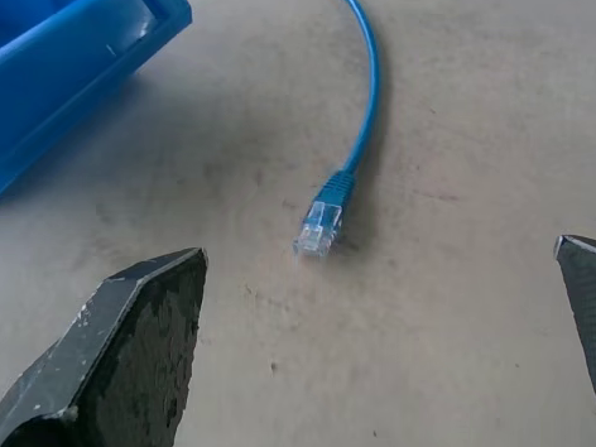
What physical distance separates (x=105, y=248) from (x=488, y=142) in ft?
0.51

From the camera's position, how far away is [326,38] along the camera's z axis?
24.8cm

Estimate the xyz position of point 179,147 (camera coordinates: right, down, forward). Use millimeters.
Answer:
(-45, -29, 195)

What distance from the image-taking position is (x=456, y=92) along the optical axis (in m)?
0.23

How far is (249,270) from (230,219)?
0.075 feet

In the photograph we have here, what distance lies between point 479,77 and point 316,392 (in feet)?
0.58

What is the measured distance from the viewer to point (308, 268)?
0.537 ft

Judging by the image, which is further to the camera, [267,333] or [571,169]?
[571,169]

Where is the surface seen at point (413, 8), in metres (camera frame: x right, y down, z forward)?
(0.065, -0.121, 0.277)

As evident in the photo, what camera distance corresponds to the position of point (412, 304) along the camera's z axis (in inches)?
6.14

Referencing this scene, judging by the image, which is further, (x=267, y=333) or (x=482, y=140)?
(x=482, y=140)

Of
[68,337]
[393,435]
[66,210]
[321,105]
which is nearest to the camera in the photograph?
[68,337]

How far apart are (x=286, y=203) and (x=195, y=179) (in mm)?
35

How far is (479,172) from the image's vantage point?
195mm

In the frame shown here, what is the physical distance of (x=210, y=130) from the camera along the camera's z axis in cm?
20.2

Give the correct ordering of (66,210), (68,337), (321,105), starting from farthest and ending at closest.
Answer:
1. (321,105)
2. (66,210)
3. (68,337)

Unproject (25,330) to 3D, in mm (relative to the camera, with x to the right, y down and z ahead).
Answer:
(-76, 30, 145)

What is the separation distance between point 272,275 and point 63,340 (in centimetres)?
9.7

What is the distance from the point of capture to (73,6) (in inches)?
6.34

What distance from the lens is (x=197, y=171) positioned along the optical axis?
0.19 m

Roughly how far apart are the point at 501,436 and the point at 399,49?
0.19 m

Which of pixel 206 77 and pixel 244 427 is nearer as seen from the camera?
pixel 244 427

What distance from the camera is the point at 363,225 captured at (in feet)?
0.58
